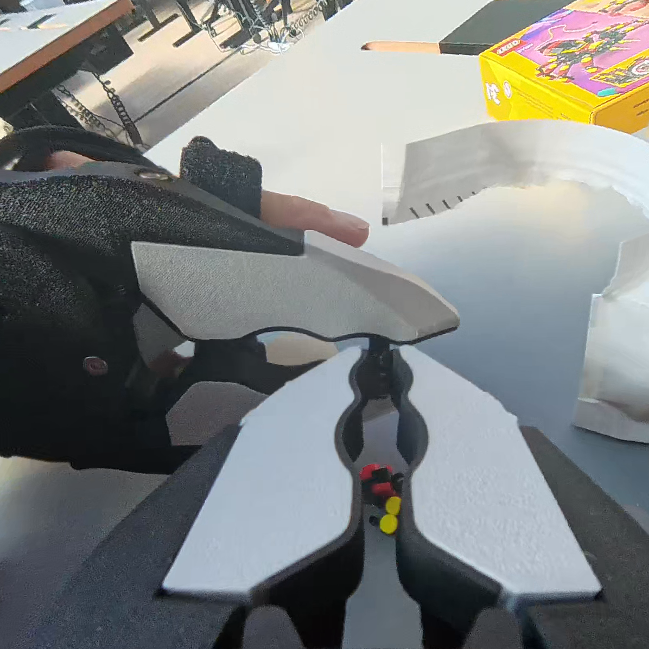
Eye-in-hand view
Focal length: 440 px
Q1. Could you estimate how far point column 39, row 559 is from the camera?
A1. Roughly 0.259 m

Q2. Give me the depth of point column 427, row 20.
A2. Roughly 0.566 m

Q3. Estimate the camera's range to point column 593, row 460.
A3. Roughly 0.163 m

Q4. From the camera's point of view, is point column 204, row 490 more than 0.04 m away?
A4. Yes

Q5. Give me the depth of point column 534, row 483.
A5. Roughly 0.072 m

Q6. From the camera, how far is point column 281, row 108?
A6. Roughly 0.570 m

